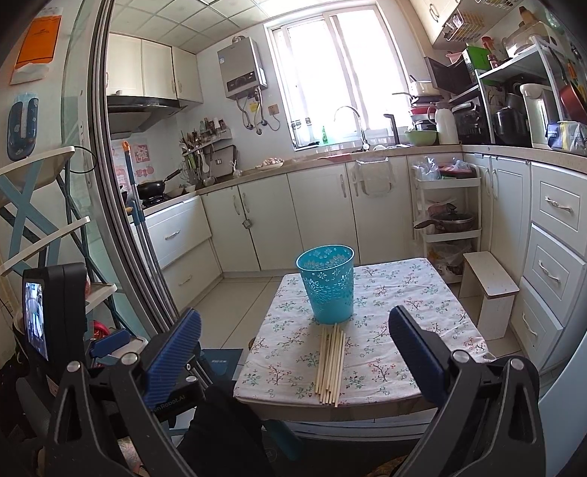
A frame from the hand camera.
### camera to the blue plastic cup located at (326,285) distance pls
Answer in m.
0.48 meters.

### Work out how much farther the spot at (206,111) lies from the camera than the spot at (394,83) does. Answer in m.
0.42 meters.

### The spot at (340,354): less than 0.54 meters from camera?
Yes.

